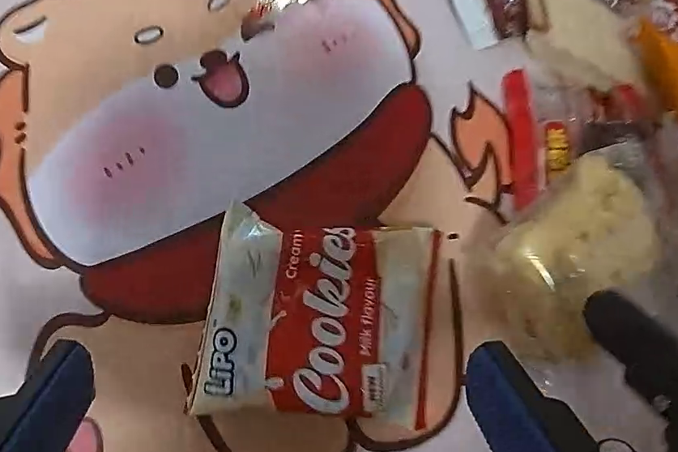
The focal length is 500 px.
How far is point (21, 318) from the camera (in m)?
0.15
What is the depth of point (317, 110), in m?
0.18
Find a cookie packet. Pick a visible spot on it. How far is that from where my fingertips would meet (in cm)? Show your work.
Where the fingertips would meet: at (272, 341), depth ≈ 13.1 cm
Cookie packet: at (319, 318), depth ≈ 14.5 cm
Ahead = object depth − fingertip depth = 14.5 − 13.1 = 1.4 cm
Right of the fingertips ≈ 1.4 cm
Down from the fingertips ≈ -0.3 cm
Straight-line distance = √(ahead² + right² + down²) = √(1.4² + 1.4² + (-0.3)²) = 2.0 cm
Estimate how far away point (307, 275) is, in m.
0.15
